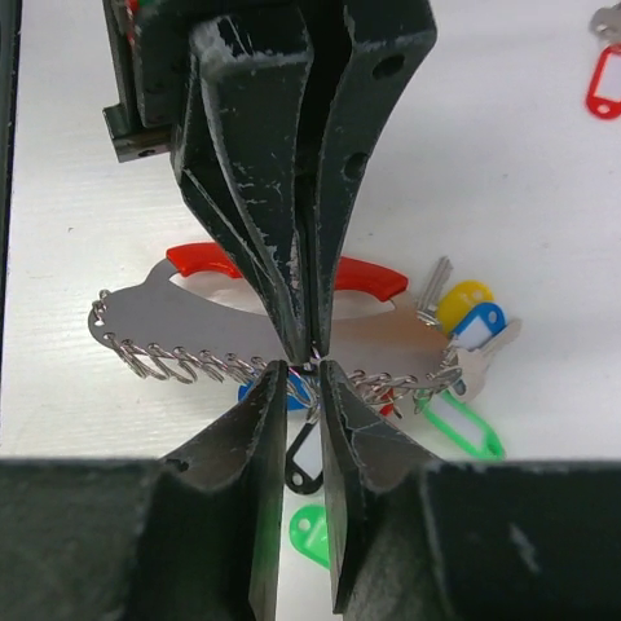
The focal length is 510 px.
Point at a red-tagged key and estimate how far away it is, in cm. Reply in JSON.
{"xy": [619, 61], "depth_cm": 28.4}
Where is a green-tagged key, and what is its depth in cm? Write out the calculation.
Pixel: (308, 523)
Opposite edges: (305, 506), (310, 559)
Apparent span = √((310 - 305)² + (559 - 506)²) = 53 px
Physical span ≈ 2.3 cm
Distance from the camera = focal length · physical span / apparent span = 510 · 2.3 / 53 = 22.1 cm
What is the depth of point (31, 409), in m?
0.24
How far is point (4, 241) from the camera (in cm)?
26.5
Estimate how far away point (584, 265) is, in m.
0.26
